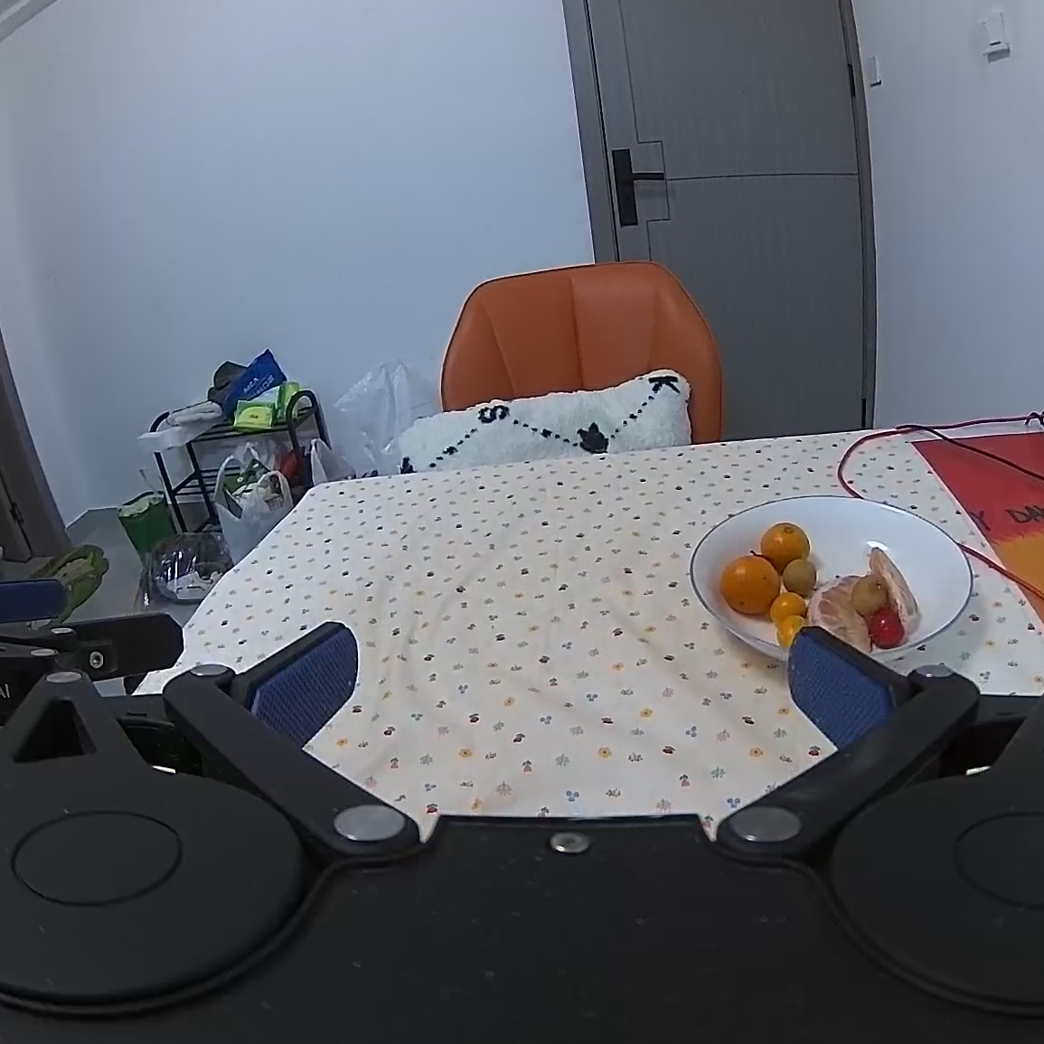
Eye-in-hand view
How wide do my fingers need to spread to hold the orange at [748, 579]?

4.2 cm

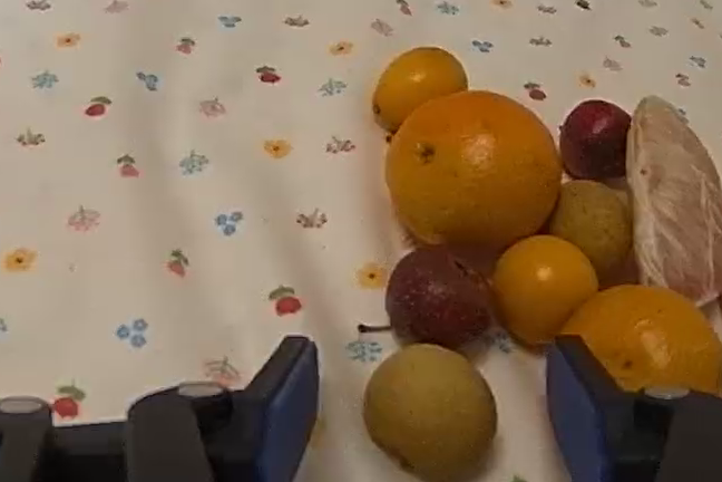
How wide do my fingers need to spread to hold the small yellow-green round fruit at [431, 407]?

2.9 cm

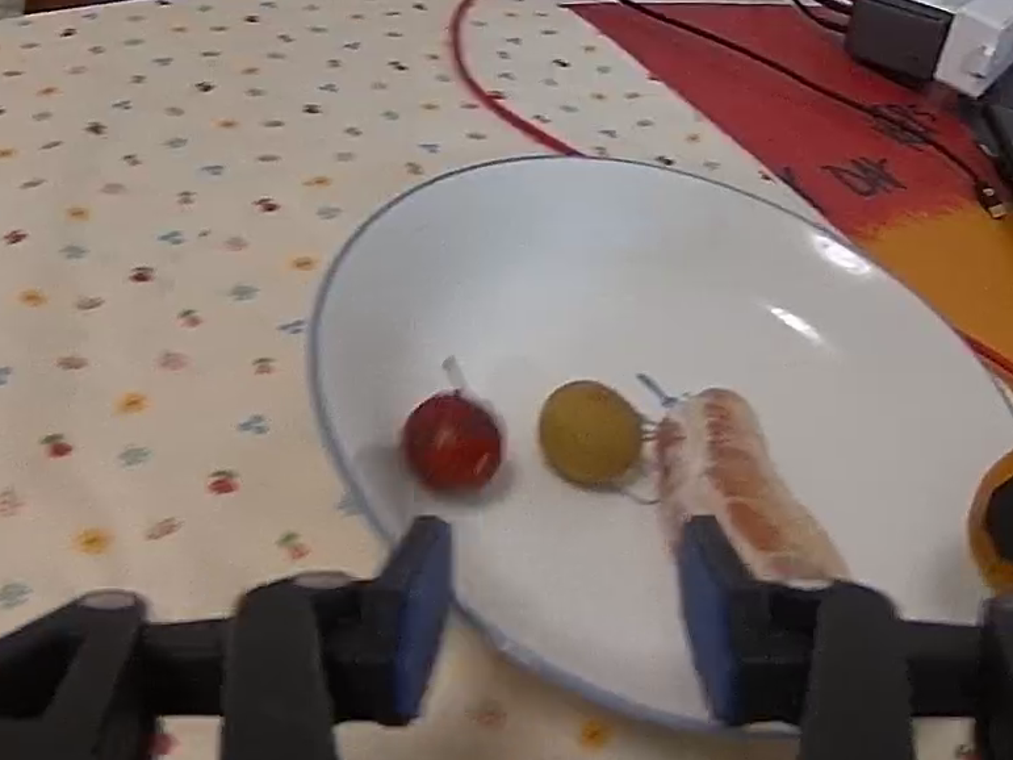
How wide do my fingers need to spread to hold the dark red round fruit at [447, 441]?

2.4 cm

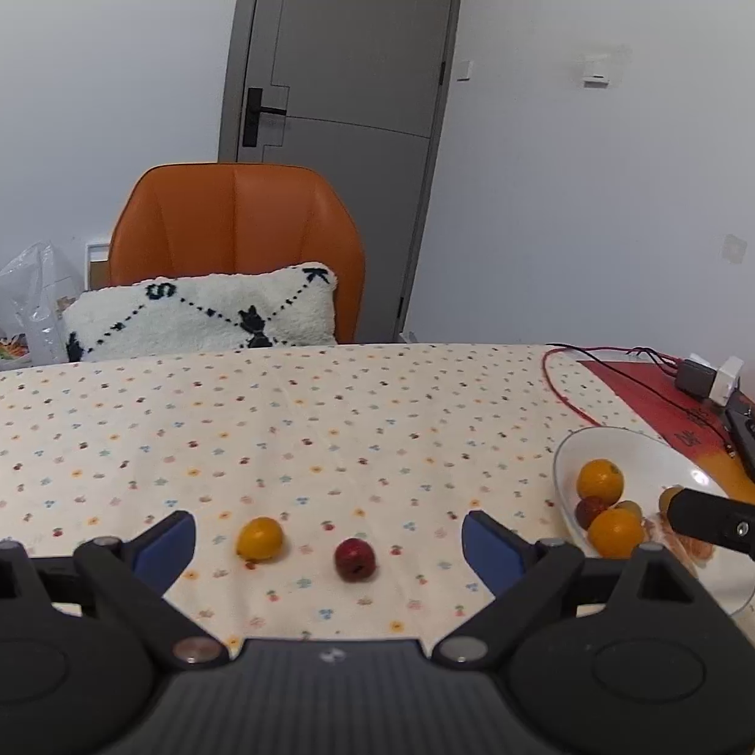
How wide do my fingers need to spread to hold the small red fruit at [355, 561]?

2.3 cm

